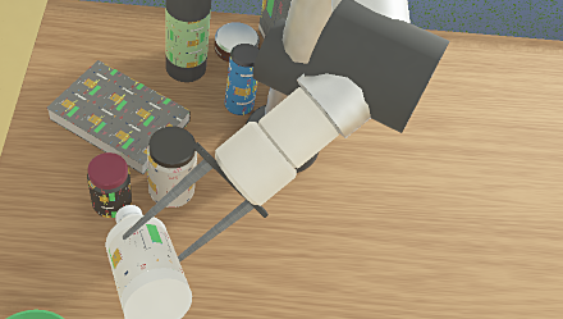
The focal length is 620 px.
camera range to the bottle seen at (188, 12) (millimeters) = 986
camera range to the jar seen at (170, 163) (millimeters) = 874
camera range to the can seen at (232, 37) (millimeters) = 1159
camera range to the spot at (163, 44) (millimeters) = 1171
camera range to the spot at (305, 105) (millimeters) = 608
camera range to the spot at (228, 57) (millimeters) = 1152
